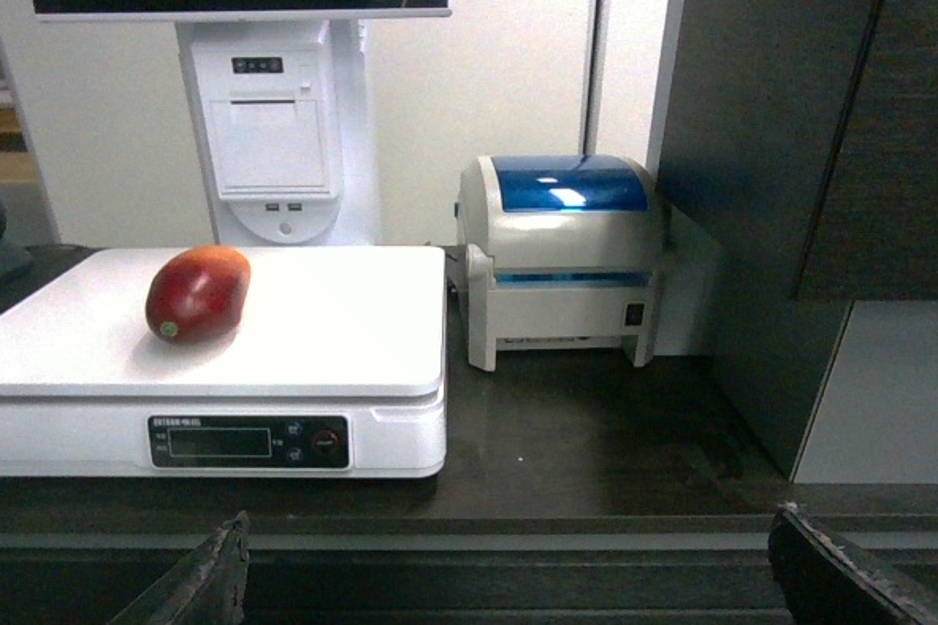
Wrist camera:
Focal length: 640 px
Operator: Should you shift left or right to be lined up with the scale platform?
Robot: Easy: left.
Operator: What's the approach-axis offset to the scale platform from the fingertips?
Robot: Approximately 0.270 m.
